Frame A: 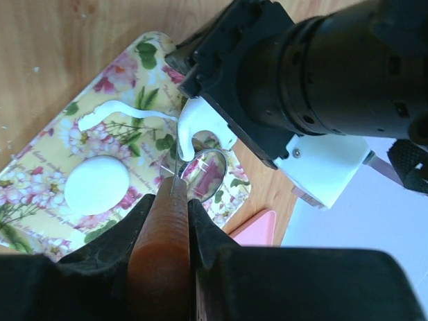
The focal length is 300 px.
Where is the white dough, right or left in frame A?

left

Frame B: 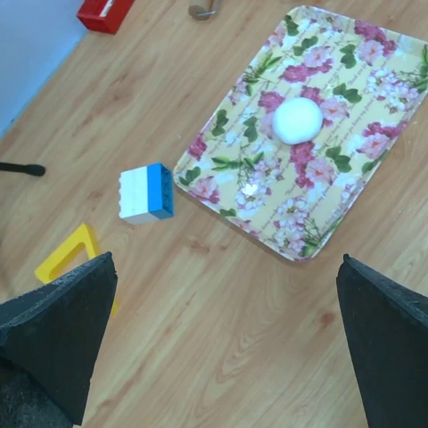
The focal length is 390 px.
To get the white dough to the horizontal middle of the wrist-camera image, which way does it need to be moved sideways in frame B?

left

